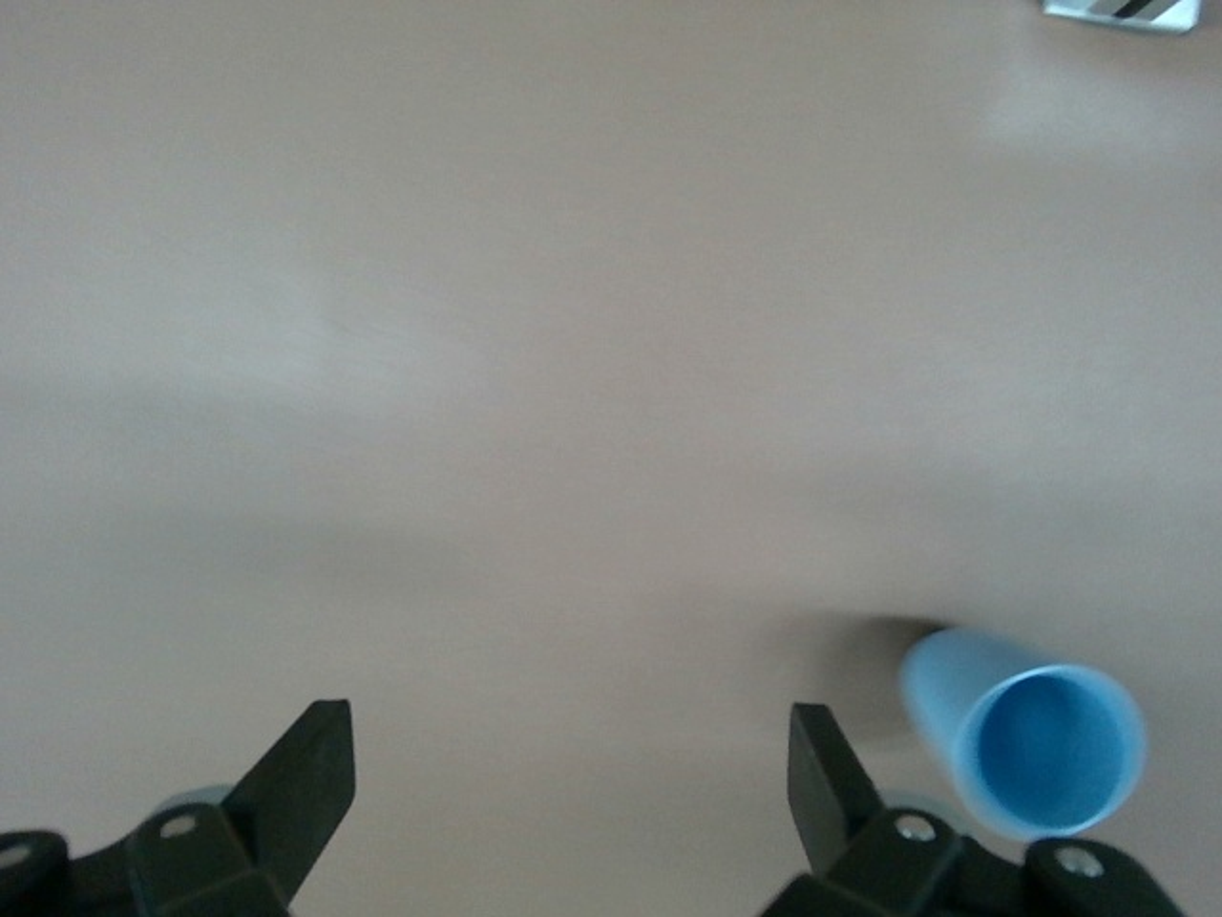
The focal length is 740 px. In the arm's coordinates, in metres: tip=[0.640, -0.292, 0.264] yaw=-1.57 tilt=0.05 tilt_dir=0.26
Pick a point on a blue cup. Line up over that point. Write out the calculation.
Blue cup: at (1037, 736)
Spot straight below the gripper: (606, 560)
Error right in the picture ≈ 0.218 m
Error up in the picture ≈ -0.086 m
Picture right, in the arm's axes = (cos(yaw), sin(yaw)) = (cos(-1.57), sin(-1.57)) = (0.001, -1.000)
Picture up, in the arm's axes = (-sin(yaw), cos(yaw)) = (1.000, 0.001)
Move = error right × picture right + error up × picture up = 0.218 × (0.001, -1.000) + (-0.086) × (1.000, 0.001) = (-0.086, -0.218) m
Target = tip + move = (0.640, -0.292) + (-0.086, -0.218) = (0.554, -0.510) m
Distance to move = √((-0.086)² + (-0.218)²) = 0.234 m
Already lined up (within 0.02 m)? 0.234 ≥ 0.02, so no
